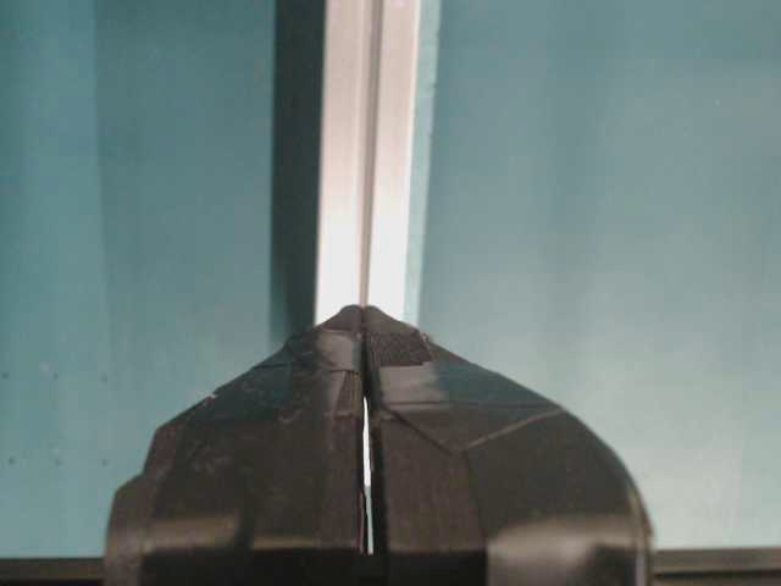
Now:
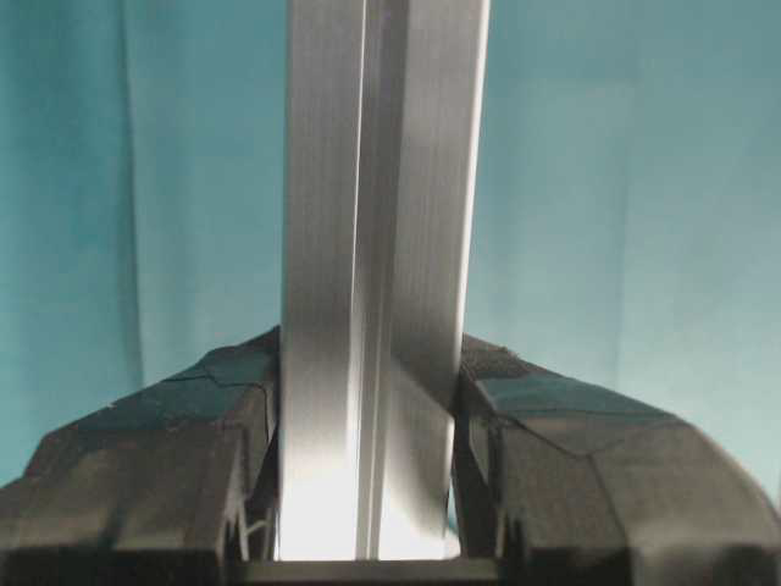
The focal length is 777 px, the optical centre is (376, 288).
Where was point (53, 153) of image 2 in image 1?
out of view
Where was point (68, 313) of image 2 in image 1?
out of view
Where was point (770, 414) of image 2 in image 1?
out of view
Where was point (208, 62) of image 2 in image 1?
out of view
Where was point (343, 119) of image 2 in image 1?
moved
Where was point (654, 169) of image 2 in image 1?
out of view
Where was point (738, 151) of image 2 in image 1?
out of view
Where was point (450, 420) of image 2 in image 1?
moved
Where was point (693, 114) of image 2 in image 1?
out of view
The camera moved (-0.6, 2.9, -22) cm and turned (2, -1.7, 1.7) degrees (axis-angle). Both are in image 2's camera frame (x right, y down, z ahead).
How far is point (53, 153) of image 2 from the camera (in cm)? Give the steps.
Same point in image 1: out of view, so can't triangulate
Depth by eye ≈ 49.0 cm
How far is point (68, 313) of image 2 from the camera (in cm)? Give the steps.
Same point in image 1: out of view, so can't triangulate
Depth by eye ≈ 51.3 cm
